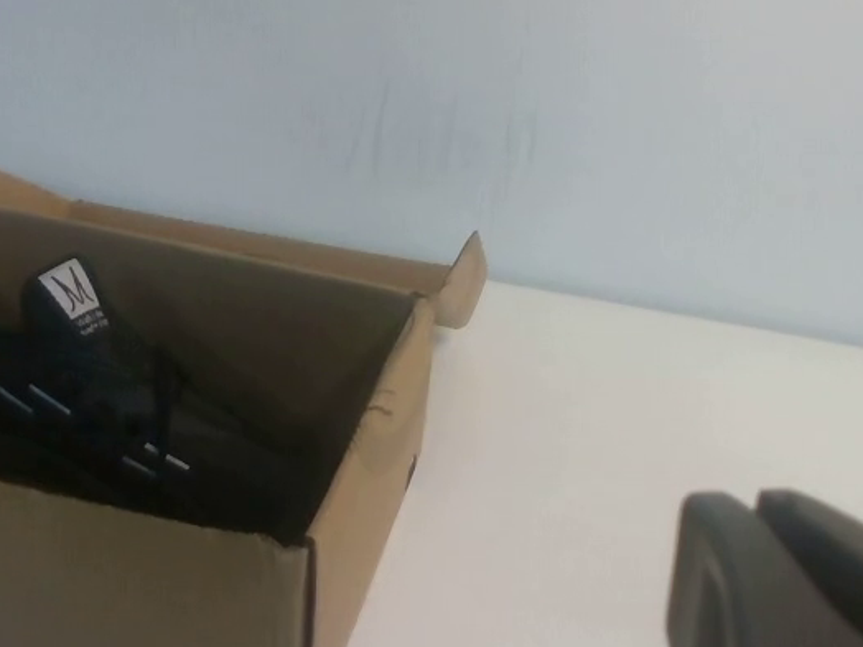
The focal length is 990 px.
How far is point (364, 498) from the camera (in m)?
0.41
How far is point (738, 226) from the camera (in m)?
0.75
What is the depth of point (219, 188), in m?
0.85
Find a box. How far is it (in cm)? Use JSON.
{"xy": [195, 633], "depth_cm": 37.5}
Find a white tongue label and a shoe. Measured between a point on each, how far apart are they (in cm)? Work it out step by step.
White tongue label: at (68, 282), depth: about 50.6 cm
Shoe: at (63, 405), depth: about 49.8 cm
Gap across the image: about 6.3 cm
Depth gap = 50.6 - 49.8 = 0.8 cm
Total distance = sqrt(gap across the image^2 + depth gap^2) = sqrt(6.3^2 + 0.8^2) = 6.4 cm
